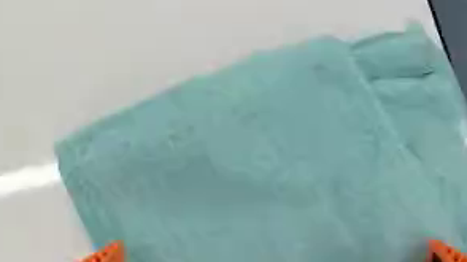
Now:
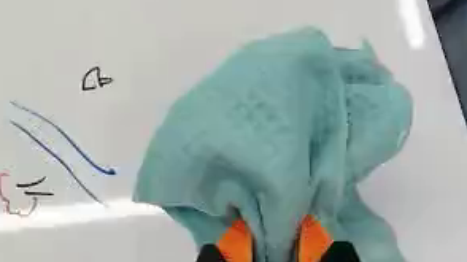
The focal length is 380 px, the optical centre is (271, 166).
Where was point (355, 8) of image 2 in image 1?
out of view
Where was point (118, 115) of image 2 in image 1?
out of view
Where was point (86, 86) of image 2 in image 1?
out of view
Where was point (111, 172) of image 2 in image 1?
out of view
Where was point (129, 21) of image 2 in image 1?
out of view
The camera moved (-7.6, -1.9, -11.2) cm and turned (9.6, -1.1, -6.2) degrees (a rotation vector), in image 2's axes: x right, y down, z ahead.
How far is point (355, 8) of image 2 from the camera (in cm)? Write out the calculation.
Match in image 1: out of view, so can't triangulate
Depth by eye ≈ 37.6 cm
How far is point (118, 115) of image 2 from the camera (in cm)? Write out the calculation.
Match in image 1: out of view, so can't triangulate
Depth by eye ≈ 35.0 cm
